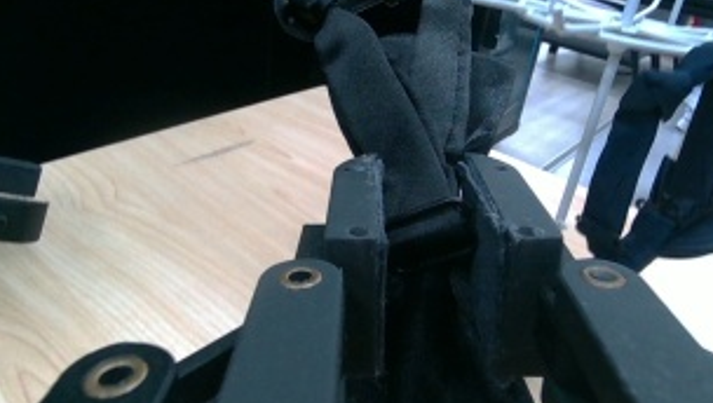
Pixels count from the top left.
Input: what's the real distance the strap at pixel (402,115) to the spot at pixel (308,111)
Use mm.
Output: 516 millimeters
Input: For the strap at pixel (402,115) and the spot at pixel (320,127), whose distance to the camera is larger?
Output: the spot at pixel (320,127)
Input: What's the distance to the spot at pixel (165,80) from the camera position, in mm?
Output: 1242 millimeters
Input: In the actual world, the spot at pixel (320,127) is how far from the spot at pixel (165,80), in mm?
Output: 813 millimeters
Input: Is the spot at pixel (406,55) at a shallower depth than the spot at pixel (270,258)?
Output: yep
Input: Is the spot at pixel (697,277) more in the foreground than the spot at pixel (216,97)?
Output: yep
